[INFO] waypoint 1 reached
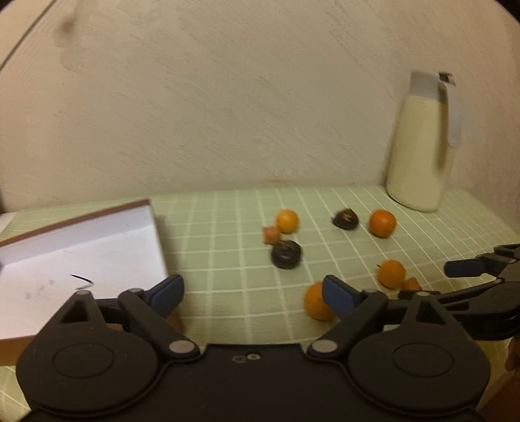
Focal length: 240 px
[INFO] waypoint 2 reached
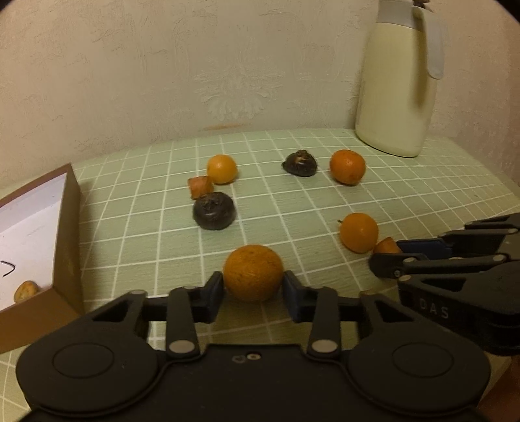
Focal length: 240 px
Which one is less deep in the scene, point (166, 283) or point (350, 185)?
Between point (166, 283) and point (350, 185), the one closer to the camera is point (166, 283).
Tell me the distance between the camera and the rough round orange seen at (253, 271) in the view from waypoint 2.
In camera coordinates, the rough round orange seen at (253, 271) in the view from waypoint 2 has a depth of 13.6 centimeters.
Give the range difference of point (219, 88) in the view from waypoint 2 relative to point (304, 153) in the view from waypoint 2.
Measured from the camera, point (219, 88) in the view from waypoint 2 sits behind point (304, 153) in the view from waypoint 2 by 7.5 centimeters.
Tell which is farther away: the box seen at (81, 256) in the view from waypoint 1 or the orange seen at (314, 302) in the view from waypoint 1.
As for the box seen at (81, 256) in the view from waypoint 1 and the orange seen at (314, 302) in the view from waypoint 1, the farther away is the box.
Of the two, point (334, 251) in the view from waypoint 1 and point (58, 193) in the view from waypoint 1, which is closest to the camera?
Of point (58, 193) in the view from waypoint 1 and point (334, 251) in the view from waypoint 1, the one nearer the lens is point (334, 251) in the view from waypoint 1.
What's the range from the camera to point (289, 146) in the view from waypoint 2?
Along the camera's viewing axis, point (289, 146) in the view from waypoint 2 is 34.4 centimeters out.
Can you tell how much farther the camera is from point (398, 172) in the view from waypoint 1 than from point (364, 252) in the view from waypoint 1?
Point (398, 172) in the view from waypoint 1 is more remote from the camera than point (364, 252) in the view from waypoint 1 by 10.6 centimeters.
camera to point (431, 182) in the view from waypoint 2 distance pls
The camera's distance to point (431, 182) in the view from waypoint 2 comes out to 28.5 centimeters.
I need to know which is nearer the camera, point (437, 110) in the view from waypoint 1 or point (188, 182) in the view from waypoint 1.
Between point (437, 110) in the view from waypoint 1 and point (188, 182) in the view from waypoint 1, the lens is nearest to point (437, 110) in the view from waypoint 1.
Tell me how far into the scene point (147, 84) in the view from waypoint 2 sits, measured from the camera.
Seen from the camera, point (147, 84) in the view from waypoint 2 lies at a depth of 31.4 centimeters.
